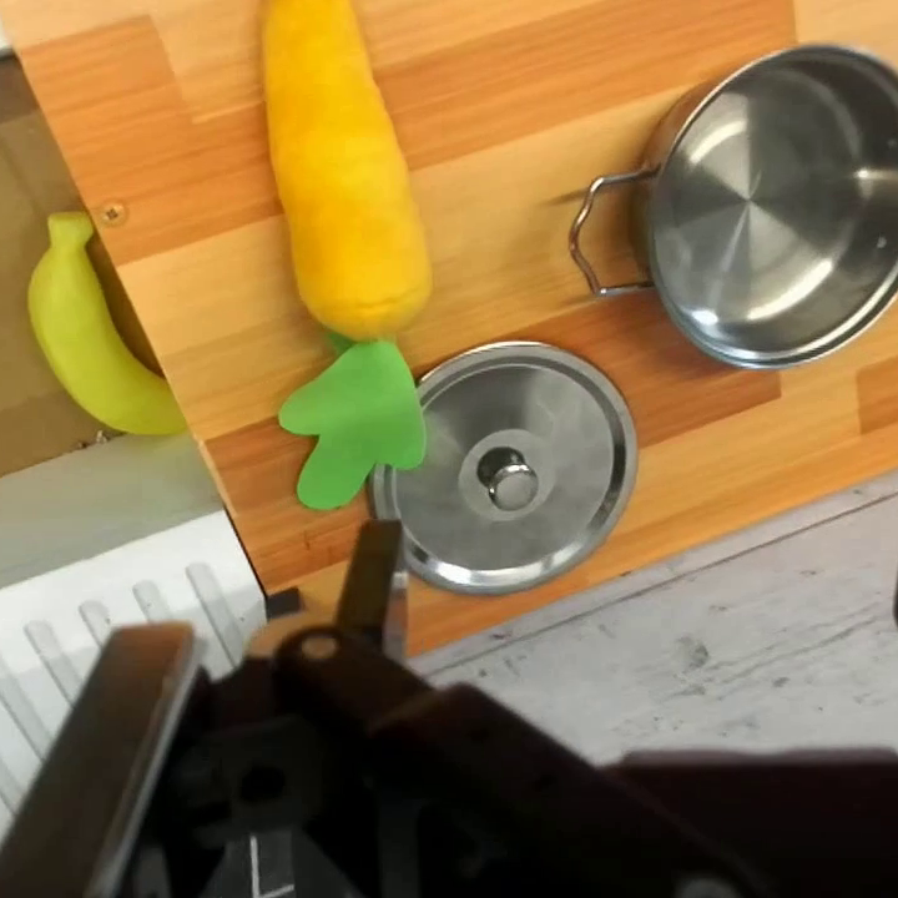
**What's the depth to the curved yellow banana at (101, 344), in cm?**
35.1 centimeters

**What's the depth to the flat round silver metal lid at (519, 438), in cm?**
32.0 centimeters

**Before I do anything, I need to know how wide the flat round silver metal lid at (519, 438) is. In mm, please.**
75 millimeters

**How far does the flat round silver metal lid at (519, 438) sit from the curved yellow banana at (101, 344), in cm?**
16.6 centimeters

